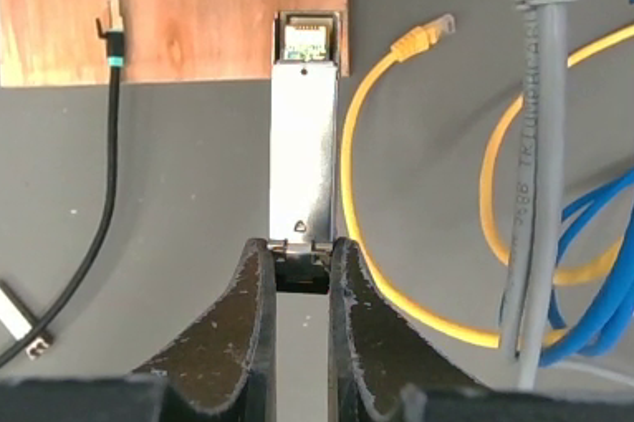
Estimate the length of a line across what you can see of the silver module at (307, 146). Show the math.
Physical span ≈ 1.3 cm
Endpoints: (271, 145), (334, 147)
Span in pixels = sqrt((334 - 271)^2 + (147 - 145)^2) = 63 px
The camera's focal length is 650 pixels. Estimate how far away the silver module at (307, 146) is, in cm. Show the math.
Distance = focal length * physical span / span in pixels = 650 * 1.3 / 63 = 13.4 cm
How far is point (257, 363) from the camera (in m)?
0.080
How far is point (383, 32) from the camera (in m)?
0.408
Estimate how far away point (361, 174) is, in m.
0.416
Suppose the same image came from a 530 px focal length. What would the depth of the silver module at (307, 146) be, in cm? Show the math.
Distance = focal length * physical span / span in pixels = 530 * 1.3 / 63 = 10.9 cm
